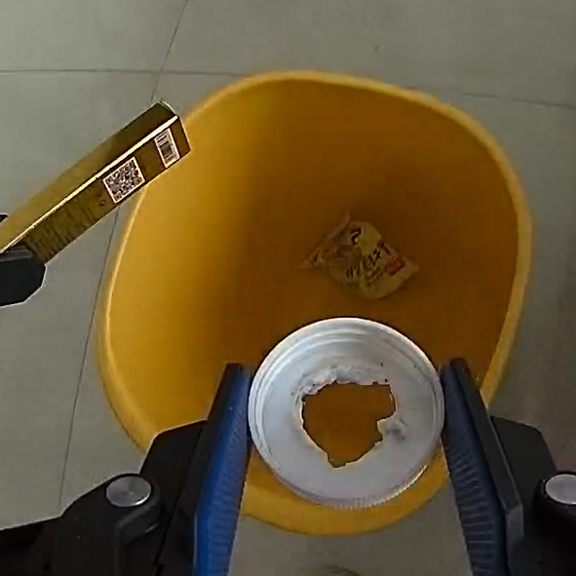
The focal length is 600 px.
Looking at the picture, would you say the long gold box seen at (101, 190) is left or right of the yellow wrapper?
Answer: left
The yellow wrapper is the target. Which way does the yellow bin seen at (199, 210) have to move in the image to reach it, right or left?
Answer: right
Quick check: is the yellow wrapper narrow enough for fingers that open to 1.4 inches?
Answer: no
